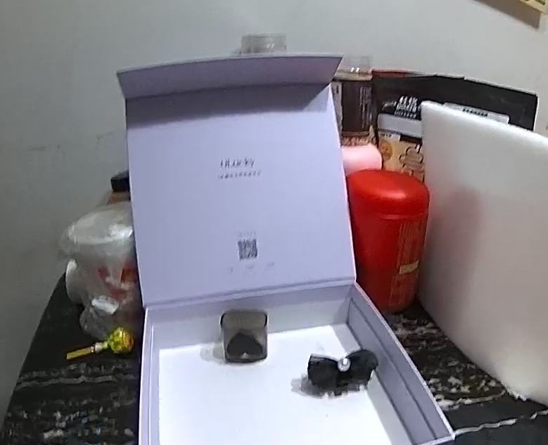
What's the depth to the point at (218, 176)? [millimeters] Roughly is fine.
=> 444 millimeters.
Along the viewing direction, how far away is the red canister near (388, 240)? [millimeters] Roughly is fine.
=> 453 millimeters.
What's the range from the camera to the small dark case near (244, 337)? [millimeters] Roughly is fine.
=> 406 millimeters.
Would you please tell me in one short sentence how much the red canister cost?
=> I'm sorry, but I can't tell its price from the photo.
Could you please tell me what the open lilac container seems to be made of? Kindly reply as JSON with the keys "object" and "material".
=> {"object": "open lilac container", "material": "cardboard"}
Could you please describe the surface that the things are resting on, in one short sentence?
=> They are on a dark, glossy surface with pale, marble-like streaks.
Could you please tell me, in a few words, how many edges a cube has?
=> Twelve edges.
Camera distance of the black bow clip near (340, 372)? [millimeters] Roughly is fine.
=> 368 millimeters.
